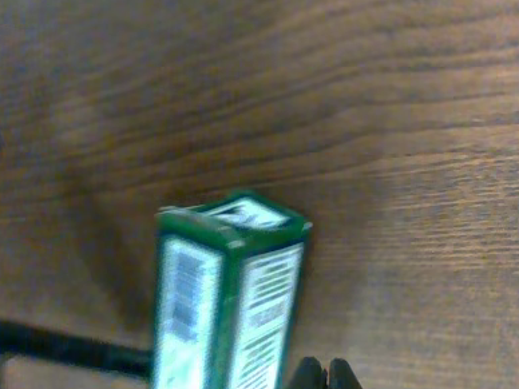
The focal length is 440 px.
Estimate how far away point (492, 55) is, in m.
0.097
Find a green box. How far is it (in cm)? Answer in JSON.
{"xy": [232, 241], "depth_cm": 9.3}
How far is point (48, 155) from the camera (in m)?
0.172
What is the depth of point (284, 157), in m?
0.125
